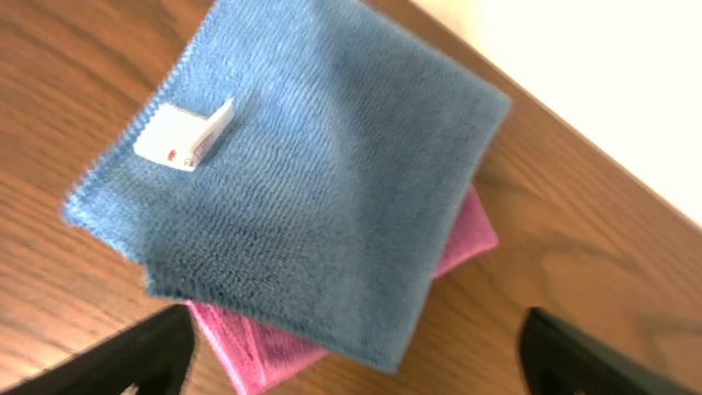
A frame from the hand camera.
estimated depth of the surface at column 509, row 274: 9.2 in
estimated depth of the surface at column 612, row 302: 10.3 in
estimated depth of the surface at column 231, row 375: 6.3 in
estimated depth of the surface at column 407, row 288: 6.0 in
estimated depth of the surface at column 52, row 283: 6.2 in
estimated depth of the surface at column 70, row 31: 6.9 in
